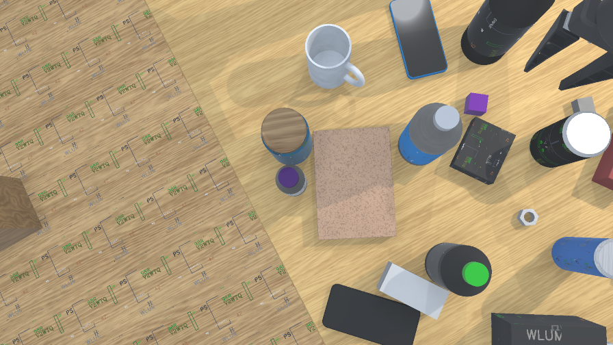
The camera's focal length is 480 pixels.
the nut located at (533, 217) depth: 76.2 cm
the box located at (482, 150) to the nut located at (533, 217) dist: 13.4 cm
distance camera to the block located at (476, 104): 76.8 cm
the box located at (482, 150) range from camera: 75.9 cm
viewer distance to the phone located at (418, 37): 80.7 cm
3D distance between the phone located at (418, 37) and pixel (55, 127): 140.2 cm
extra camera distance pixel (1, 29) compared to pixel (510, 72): 95.4 cm
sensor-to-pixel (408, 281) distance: 72.1 cm
